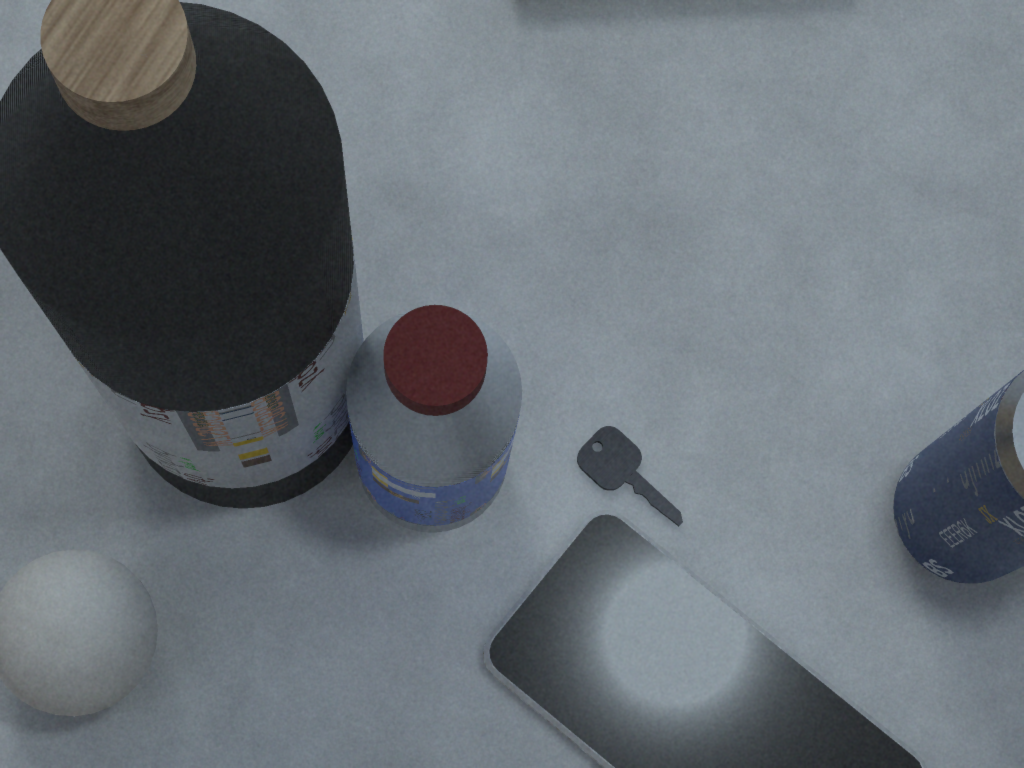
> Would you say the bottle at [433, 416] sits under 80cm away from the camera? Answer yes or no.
yes
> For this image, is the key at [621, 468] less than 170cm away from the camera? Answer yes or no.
yes
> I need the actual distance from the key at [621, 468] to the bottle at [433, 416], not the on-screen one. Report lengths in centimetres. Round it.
Close to 14cm.
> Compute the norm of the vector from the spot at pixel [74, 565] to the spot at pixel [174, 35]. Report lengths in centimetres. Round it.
About 28cm.
